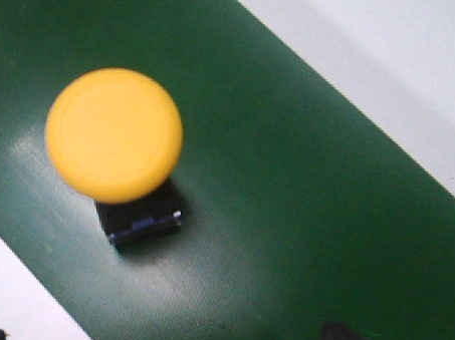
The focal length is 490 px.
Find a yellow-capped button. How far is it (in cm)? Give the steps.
Location: (115, 125)
Opposite edges: (68, 181), (162, 87)
Size in the image = √((162 - 68)² + (181 - 87)²) = 133 px
True size ≈ 2.8 cm
Depth = focal length · true size / size in the image = 490 · 2.8 / 133 = 10.3 cm
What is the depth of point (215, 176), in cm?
21.0
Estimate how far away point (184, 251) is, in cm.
20.4
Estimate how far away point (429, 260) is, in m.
0.201
